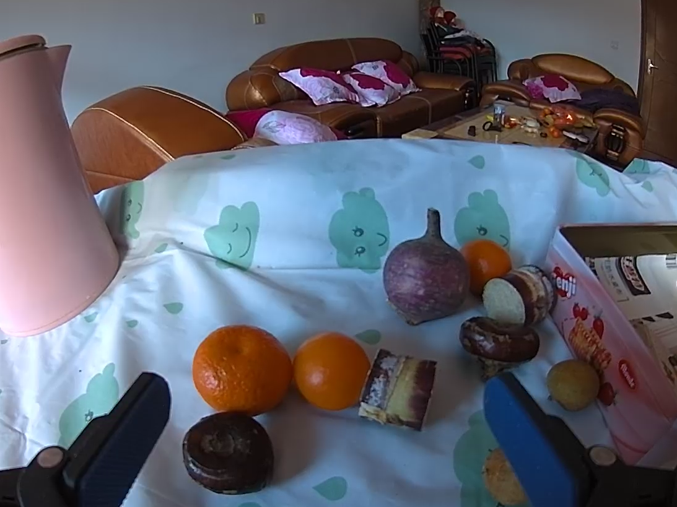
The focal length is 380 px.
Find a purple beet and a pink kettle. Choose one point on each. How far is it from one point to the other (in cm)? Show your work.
Purple beet: at (427, 278), depth ≈ 19.8 cm
Pink kettle: at (31, 239), depth ≈ 21.5 cm
Offset in the image plane ≈ 27.0 cm
Depth offset = 21.5 − 19.8 = 1.7 cm
Total distance = √(offset in the image plane² + depth offset²) = √(27.0² + 1.7²) = 27.1 cm
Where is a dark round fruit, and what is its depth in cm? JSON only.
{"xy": [228, 452], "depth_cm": 13.7}
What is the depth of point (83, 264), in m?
0.256
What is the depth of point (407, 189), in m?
0.276
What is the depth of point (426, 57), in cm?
377.0
